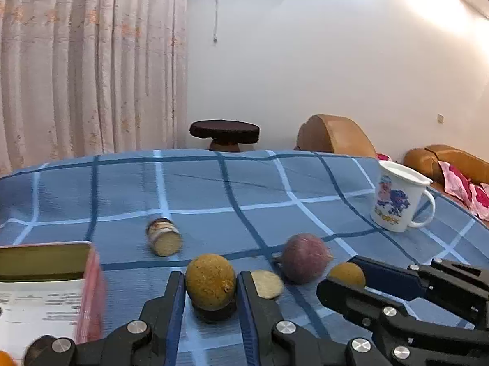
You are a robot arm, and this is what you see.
Measure the width of the brown round fruit seen at (x=208, y=275) from the image. Around 0.023 m across.
What distance is the brown round fruit seen at (x=208, y=275) from the camera at? Its depth is about 0.111 m.
